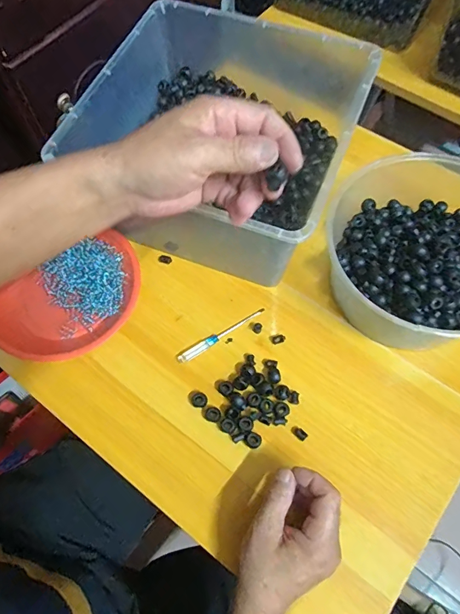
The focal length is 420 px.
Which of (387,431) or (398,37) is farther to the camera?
(398,37)

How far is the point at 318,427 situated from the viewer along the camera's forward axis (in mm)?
467

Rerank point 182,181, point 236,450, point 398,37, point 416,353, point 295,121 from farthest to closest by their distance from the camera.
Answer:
point 398,37 → point 295,121 → point 416,353 → point 236,450 → point 182,181

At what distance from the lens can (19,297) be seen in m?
0.527

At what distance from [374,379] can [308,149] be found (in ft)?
1.082

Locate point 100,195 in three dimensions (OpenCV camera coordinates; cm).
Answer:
(-9.7, -8.2, 31.6)

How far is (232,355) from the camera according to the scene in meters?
0.505

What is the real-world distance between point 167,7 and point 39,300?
42.9 cm

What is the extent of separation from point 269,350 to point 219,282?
0.117 meters

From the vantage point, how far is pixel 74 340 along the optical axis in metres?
0.516

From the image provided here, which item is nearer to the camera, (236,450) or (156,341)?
(236,450)

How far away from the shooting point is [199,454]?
462mm

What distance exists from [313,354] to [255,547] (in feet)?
0.759

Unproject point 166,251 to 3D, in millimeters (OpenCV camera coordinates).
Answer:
(-88, -75, 573)

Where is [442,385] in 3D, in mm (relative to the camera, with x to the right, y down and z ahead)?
(247, 92, 484)

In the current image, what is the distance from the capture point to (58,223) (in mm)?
324

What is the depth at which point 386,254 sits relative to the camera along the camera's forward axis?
1.657ft

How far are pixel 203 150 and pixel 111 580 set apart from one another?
1.530 ft

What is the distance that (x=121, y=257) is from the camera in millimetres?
547

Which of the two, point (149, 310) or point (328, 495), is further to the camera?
point (149, 310)

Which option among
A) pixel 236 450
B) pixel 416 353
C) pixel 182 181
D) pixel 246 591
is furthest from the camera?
pixel 416 353

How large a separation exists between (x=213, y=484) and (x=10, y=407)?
62.3 cm

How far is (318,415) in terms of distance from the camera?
1.554 feet
